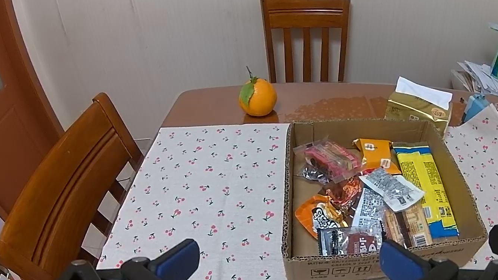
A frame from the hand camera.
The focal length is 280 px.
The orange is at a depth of 0.54m.
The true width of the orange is 0.08m.
